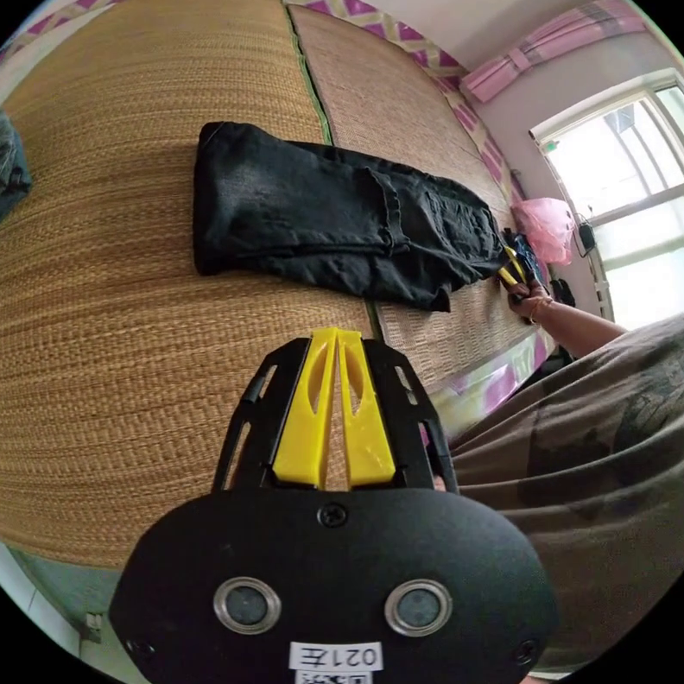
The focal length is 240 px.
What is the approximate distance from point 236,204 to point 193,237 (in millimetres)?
72

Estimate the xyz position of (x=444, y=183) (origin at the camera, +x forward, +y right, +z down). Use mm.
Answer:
(539, 280, -425)

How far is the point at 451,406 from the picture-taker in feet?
1.64

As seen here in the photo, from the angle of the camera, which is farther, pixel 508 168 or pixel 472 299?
pixel 508 168

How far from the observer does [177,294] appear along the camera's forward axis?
0.26 meters

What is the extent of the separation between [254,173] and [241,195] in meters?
0.05

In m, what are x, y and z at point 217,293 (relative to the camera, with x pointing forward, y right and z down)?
(0.280, -0.158, -0.061)

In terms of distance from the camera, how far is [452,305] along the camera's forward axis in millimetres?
531

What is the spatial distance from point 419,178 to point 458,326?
1.239 ft

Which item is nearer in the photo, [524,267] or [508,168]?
[524,267]

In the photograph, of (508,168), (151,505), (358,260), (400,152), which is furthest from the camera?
(508,168)

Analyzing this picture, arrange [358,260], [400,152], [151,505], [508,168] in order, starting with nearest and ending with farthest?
[151,505], [358,260], [400,152], [508,168]

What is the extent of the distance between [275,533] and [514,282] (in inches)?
33.27

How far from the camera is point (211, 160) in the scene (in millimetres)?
237

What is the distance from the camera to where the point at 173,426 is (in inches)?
9.29

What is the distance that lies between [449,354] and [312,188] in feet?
1.40

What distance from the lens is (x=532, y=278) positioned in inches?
25.68

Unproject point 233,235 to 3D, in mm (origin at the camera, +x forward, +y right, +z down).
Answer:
(267, -135, -132)

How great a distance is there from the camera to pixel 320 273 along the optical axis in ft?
1.11

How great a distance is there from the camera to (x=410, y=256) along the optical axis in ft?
1.43

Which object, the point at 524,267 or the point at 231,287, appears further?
the point at 524,267

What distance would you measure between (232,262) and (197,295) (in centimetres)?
6.1

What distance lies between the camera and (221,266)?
27.4 cm
